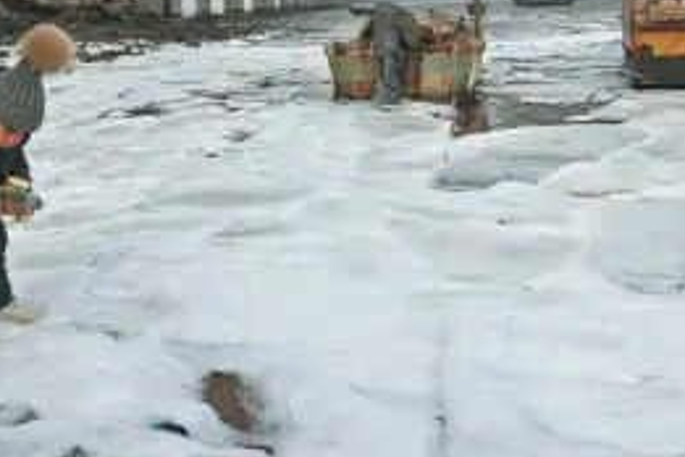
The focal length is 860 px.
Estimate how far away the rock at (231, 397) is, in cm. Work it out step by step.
Edges: (205, 373), (256, 428)
True size ≈ 25.6 cm
Size in pixels = √((256 − 205)² + (428 − 373)²) = 75 px
Depth = focal length × true size ÷ size in pixels = 860 × 25.6 ÷ 75 = 293.5 cm
